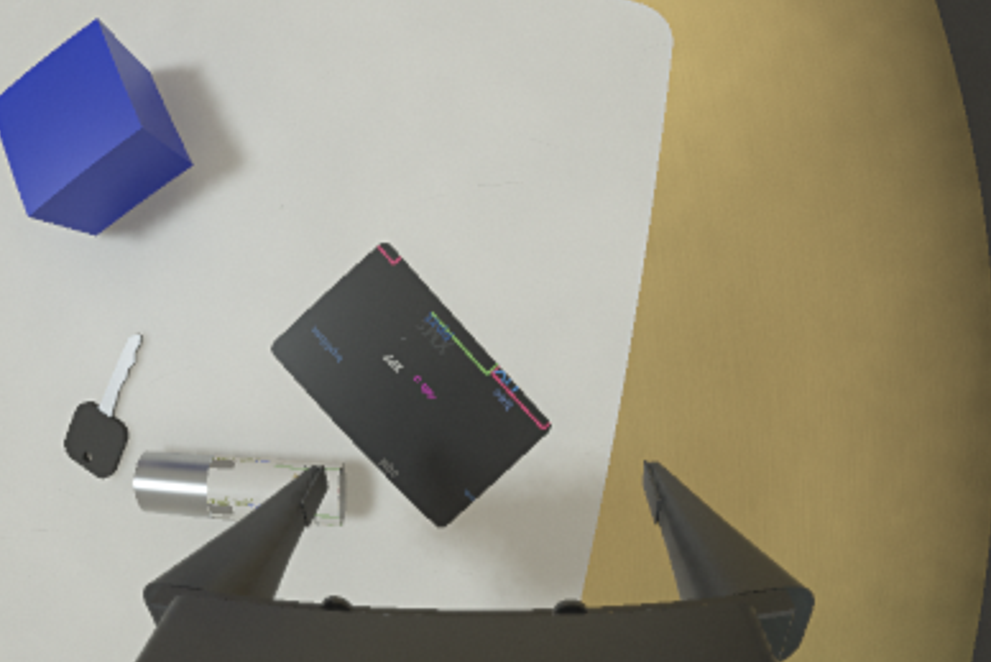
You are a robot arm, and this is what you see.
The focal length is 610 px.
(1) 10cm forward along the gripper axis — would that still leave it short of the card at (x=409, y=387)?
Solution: No.
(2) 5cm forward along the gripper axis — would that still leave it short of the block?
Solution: No.
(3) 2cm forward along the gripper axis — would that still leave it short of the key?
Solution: Yes.
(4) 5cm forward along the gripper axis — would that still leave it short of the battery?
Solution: No.
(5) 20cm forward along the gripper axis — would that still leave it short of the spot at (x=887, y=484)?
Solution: No.
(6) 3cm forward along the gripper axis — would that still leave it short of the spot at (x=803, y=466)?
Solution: Yes.
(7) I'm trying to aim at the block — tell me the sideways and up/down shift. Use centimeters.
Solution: Pointing the fingers straight at the block calls for a shift of 11.5cm to the left and 8.8cm up.
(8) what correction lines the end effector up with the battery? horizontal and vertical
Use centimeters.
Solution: The in-plane displacement between the gripper axis and the battery amounts to 8.2cm to the left and 2.1cm down.
